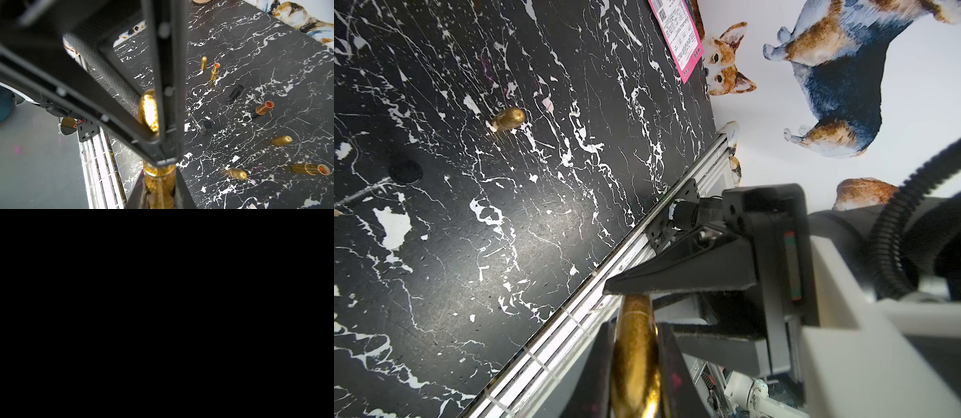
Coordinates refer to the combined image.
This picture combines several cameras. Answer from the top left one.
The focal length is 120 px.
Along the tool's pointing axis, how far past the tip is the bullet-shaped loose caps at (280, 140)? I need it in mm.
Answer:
Around 141 mm.
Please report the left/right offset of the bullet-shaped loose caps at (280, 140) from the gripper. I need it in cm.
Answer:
Right by 26.5 cm.
